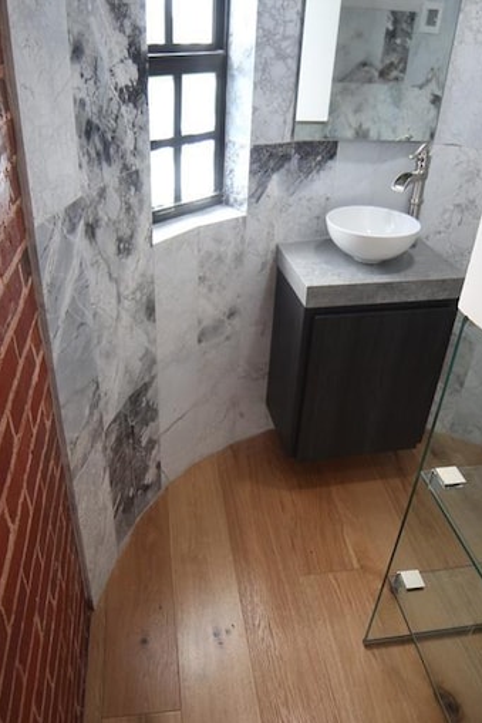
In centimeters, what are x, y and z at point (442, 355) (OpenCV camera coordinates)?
(77, -3, 207)

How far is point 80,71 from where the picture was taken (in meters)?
1.16

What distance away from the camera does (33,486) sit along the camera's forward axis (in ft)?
3.44

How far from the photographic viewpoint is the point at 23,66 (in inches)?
37.0

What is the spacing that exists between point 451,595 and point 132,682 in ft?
3.30

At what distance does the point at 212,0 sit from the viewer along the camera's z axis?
1749 mm

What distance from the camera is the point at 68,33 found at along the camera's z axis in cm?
109

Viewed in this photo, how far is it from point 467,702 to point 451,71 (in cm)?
209

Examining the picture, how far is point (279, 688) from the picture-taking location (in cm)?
161

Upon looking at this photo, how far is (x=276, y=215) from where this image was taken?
206cm

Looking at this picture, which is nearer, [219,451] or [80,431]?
[80,431]

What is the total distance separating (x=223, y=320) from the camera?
6.96 ft

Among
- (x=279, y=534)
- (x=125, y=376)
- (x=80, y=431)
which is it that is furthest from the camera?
(x=279, y=534)

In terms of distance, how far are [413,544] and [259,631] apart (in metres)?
0.56

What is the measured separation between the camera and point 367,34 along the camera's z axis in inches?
72.8

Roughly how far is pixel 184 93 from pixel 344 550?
1744 millimetres

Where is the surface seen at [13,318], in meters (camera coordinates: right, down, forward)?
(-0.41, -0.08, 0.94)

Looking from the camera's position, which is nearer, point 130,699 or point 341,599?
point 130,699

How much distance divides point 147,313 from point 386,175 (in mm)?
1170

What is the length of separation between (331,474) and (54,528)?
138 cm

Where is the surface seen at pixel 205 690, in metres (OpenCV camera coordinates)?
(-0.11, 0.94, 1.58)

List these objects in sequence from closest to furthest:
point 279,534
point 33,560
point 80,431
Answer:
point 33,560
point 80,431
point 279,534

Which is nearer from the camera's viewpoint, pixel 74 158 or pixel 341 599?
pixel 74 158
